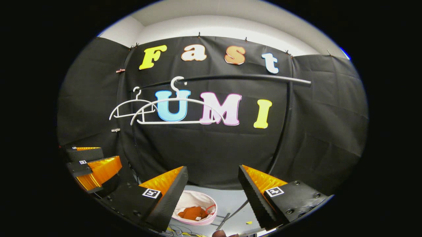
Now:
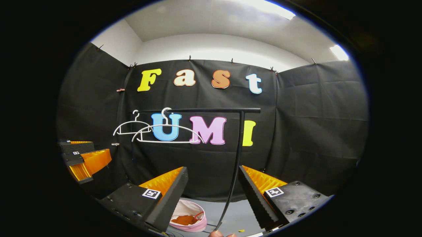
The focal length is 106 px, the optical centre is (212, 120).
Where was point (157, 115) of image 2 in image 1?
[162, 92]
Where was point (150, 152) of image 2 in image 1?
[154, 136]
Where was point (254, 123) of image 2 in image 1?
[270, 103]
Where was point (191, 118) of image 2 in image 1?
[202, 95]
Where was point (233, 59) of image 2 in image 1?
[247, 38]
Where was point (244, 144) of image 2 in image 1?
[258, 126]
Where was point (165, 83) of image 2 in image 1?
[172, 59]
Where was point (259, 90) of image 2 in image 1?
[276, 70]
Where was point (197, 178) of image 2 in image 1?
[206, 164]
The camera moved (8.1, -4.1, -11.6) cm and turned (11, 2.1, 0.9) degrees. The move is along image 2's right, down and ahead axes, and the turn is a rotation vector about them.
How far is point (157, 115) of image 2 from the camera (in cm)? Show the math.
In image 1: (162, 92)
Lens distortion: too large to triangulate
Depth by eye ≈ 97.1 cm
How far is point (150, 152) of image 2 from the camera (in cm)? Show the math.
In image 1: (154, 136)
Lens distortion: too large to triangulate
Depth by eye ≈ 95.2 cm
